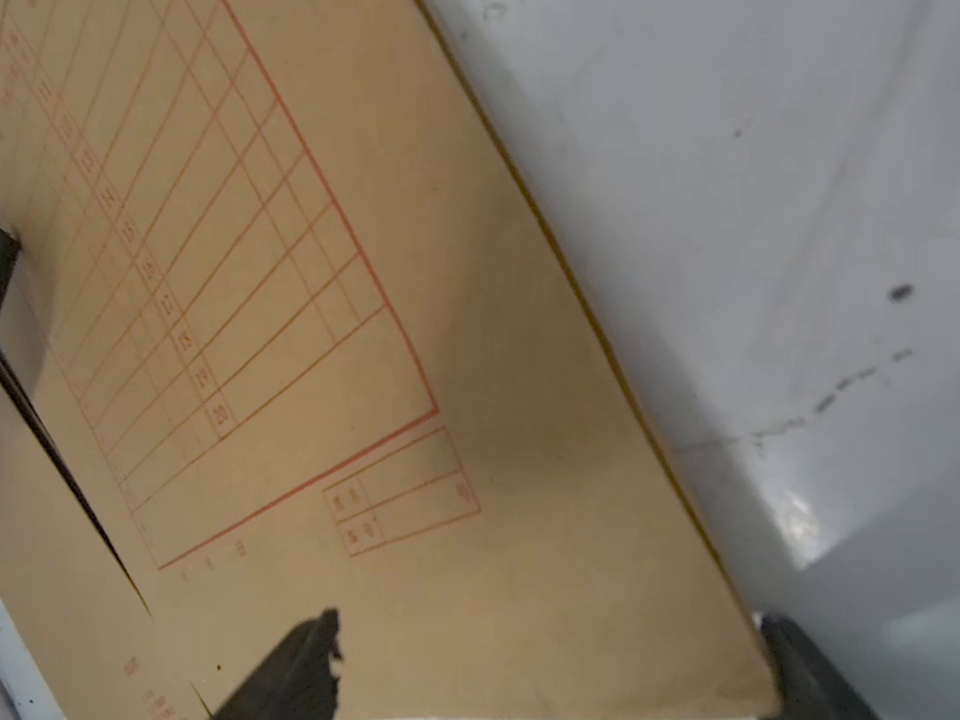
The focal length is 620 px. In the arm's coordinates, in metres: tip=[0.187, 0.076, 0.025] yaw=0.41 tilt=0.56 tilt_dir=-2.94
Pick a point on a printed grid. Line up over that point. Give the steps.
Printed grid: pixel (149, 171)
Going straight down, the gripper lands at: (595, 590)
Error right in the image ≈ -0.115 m
Error up in the image ≈ 0.056 m
Image right, in the arm's axes = (cos(yaw), sin(yaw)) = (cos(0.41), sin(0.41)) = (0.917, 0.399)
Image up, in the arm's axes = (-sin(yaw), cos(yaw)) = (-0.399, 0.917)
Move = error right × image right + error up × image up = -0.115 × (0.917, 0.399) + 0.056 × (-0.399, 0.917) = (-0.128, 0.005) m
Target = tip + move = (0.187, 0.076) + (-0.128, 0.005) = (0.059, 0.081) m
Length of the move = √((-0.128)² + 0.005²) = 0.128 m
Lined up before moving (within 0.02 m)? 0.128 ≥ 0.02, so no
